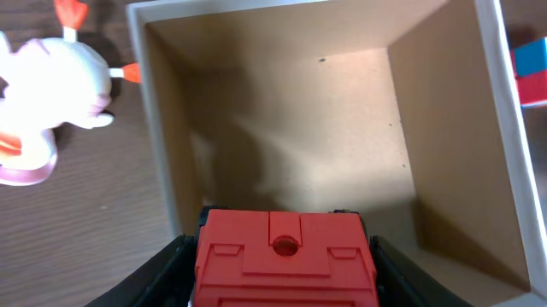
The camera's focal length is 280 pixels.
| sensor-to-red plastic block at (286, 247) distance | 78 mm |
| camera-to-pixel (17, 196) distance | 200 mm |
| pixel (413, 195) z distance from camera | 242 mm |
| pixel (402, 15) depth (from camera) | 185 mm |
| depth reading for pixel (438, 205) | 215 mm |
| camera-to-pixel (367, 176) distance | 237 mm |
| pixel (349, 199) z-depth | 234 mm |
